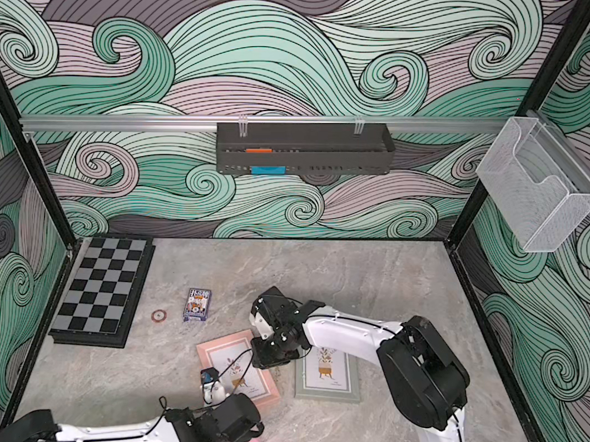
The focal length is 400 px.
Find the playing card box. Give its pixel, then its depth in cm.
(196, 309), 105.1 cm
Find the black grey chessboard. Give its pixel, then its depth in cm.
(97, 305), 103.8 cm
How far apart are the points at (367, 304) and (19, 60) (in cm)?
100.7
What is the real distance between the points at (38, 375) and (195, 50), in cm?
81.7
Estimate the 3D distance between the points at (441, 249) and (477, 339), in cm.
31.3
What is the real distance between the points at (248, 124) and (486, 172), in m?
0.595
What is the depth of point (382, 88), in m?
0.922
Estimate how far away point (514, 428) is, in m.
0.875
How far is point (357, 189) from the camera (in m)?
1.148
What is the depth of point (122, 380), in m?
0.937
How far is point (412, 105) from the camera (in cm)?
95.5
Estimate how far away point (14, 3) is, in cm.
79.5
